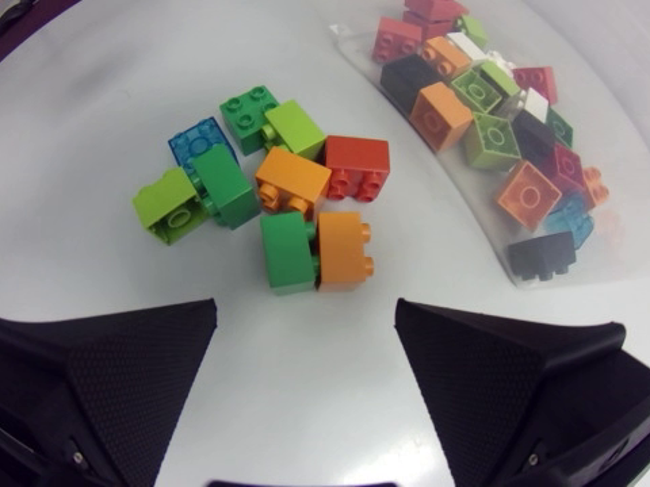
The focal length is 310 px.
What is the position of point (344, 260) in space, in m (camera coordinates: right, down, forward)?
(0.008, 0.007, 0.131)

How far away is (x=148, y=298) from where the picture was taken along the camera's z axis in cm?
14.8

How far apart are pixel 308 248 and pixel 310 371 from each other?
0.209 feet

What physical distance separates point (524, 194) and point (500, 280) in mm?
63

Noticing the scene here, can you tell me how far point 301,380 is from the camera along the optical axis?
143 mm

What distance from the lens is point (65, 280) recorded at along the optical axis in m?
0.144

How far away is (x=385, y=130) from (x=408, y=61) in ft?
0.165

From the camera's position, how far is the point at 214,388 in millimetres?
138

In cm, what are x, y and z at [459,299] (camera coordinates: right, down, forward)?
(7.6, 3.2, 16.1)

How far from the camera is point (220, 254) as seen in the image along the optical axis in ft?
0.519

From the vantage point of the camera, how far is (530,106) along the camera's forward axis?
94mm

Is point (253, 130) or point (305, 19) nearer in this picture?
point (253, 130)

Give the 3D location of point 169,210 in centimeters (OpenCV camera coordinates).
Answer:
(-7.2, -1.5, 13.1)

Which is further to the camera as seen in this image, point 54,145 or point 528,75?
point 54,145

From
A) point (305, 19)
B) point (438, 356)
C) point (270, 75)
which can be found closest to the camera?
point (438, 356)

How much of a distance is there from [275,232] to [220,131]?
0.245 feet

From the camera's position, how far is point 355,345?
0.150m

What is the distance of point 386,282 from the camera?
0.161 metres

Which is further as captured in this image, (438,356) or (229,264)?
(229,264)

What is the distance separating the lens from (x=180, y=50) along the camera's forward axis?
20.2cm

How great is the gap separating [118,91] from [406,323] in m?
0.262

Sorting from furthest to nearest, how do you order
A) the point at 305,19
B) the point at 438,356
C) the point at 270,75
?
the point at 305,19 → the point at 270,75 → the point at 438,356

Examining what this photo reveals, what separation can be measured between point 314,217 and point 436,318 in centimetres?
9.2
